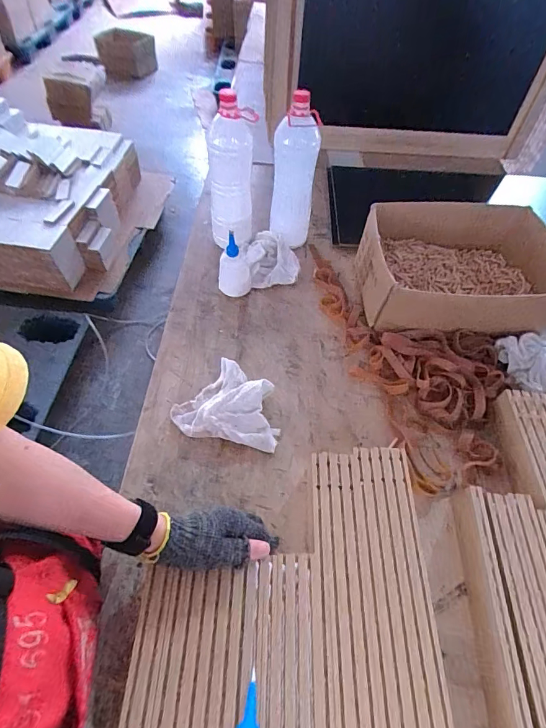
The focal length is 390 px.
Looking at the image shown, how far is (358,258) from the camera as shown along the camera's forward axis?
2.718ft

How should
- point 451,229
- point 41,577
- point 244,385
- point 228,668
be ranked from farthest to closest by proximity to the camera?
1. point 451,229
2. point 244,385
3. point 228,668
4. point 41,577

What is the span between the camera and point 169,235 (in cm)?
237.6

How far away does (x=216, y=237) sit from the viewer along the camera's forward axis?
0.898 meters

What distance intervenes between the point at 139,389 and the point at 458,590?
1392mm

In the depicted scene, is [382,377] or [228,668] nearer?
[228,668]

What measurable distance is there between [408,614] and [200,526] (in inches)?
10.58

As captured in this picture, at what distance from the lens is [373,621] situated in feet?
1.505

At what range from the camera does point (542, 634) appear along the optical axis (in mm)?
463

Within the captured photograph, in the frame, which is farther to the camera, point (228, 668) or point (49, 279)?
point (49, 279)

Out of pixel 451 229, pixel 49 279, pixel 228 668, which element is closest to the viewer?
pixel 228 668

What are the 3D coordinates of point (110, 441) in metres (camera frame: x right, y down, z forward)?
(-0.576, 0.276, 1.382)

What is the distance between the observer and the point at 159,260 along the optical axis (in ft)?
6.342

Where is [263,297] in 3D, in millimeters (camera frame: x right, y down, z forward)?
(-21, -141, 834)

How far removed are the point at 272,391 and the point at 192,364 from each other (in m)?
0.159

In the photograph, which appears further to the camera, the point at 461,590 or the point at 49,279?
the point at 49,279

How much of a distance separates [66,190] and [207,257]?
1228mm

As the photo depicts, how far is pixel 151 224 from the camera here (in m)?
2.011

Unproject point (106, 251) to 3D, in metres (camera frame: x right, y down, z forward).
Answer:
(-0.795, -0.538, 1.860)

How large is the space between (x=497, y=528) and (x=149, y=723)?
0.473m

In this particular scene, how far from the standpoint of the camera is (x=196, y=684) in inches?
16.22

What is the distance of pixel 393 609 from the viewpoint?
0.467 m

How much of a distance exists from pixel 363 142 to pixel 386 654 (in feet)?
4.157
